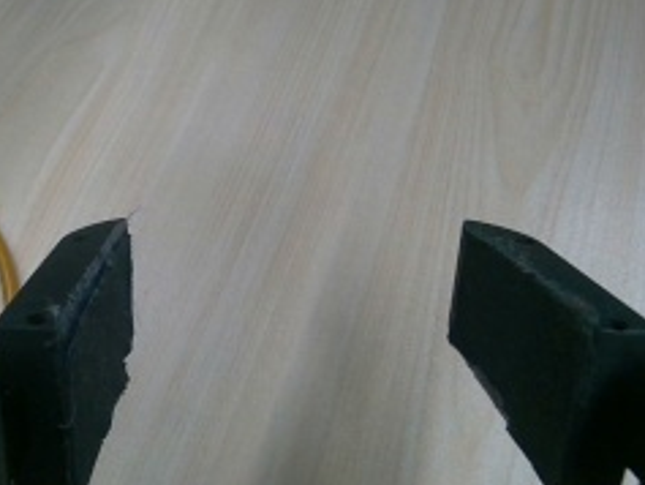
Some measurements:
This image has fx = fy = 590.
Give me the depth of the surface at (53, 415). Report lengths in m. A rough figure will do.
0.07 m
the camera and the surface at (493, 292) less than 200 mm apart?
Yep
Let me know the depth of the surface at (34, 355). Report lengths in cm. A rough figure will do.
7 cm
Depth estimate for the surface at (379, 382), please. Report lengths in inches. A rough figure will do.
7 in
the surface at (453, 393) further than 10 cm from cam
Yep
